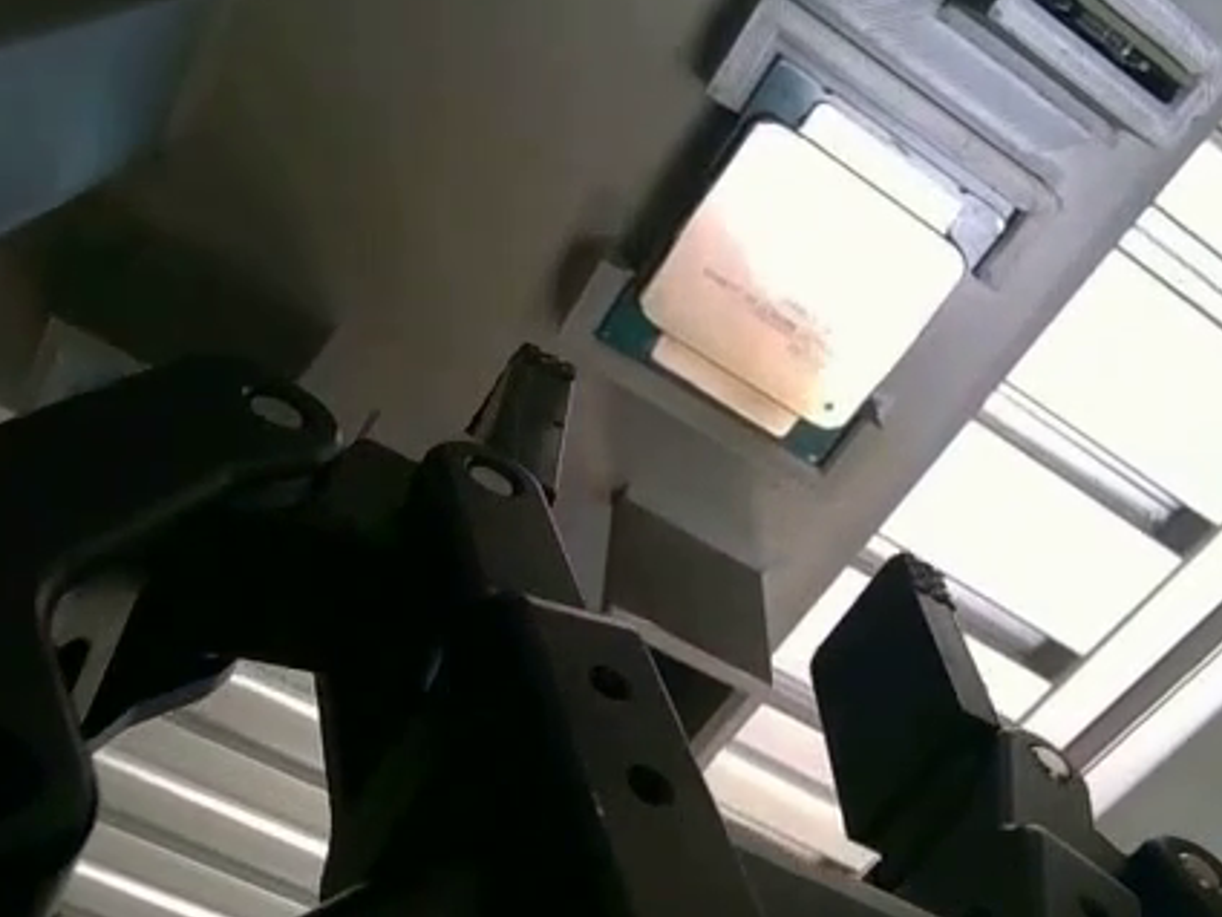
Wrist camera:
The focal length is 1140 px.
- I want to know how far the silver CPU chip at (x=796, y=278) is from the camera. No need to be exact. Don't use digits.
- eighteen centimetres
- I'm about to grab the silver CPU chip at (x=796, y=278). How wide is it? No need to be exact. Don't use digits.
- four centimetres
